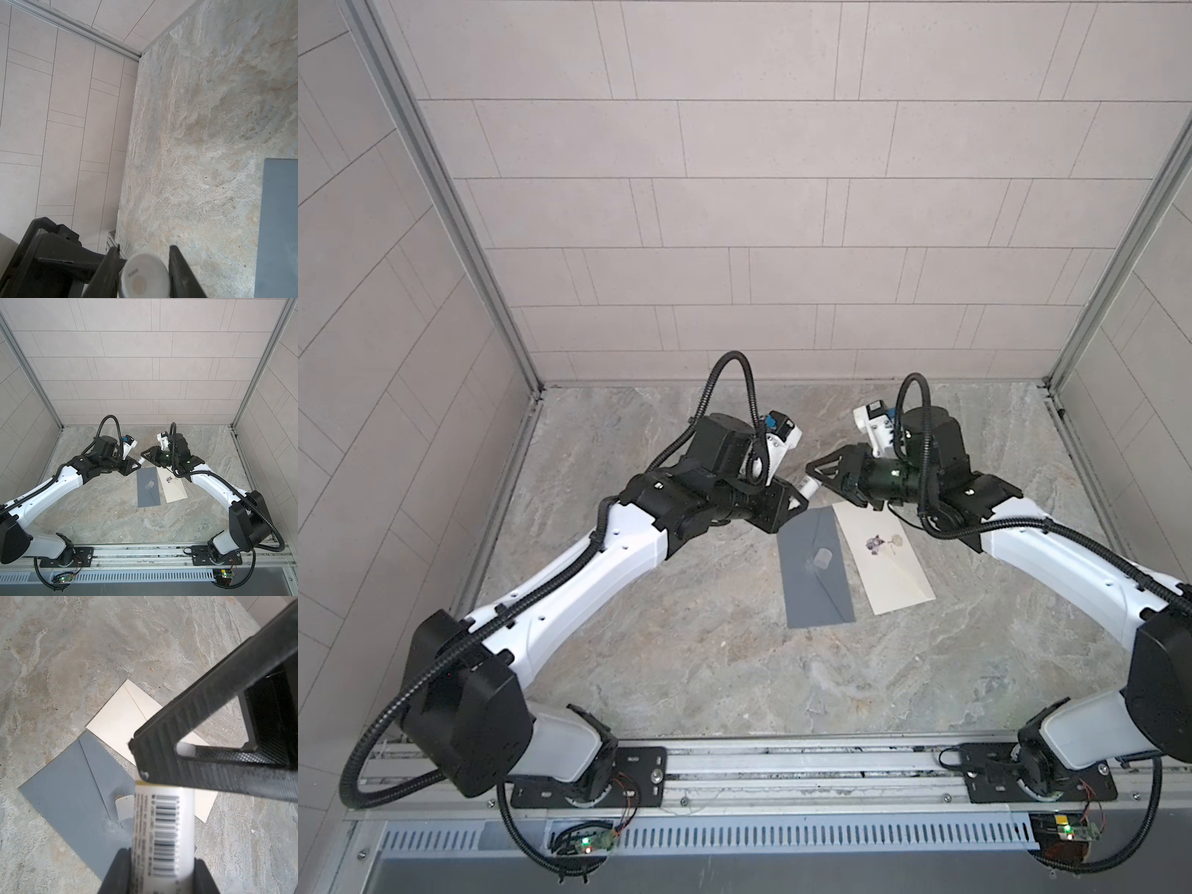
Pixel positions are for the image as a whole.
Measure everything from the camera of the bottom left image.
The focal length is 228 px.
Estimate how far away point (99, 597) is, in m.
0.426
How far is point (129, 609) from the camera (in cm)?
44.2
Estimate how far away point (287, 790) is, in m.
0.074
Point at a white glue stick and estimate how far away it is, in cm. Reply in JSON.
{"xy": [161, 824], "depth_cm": 8.2}
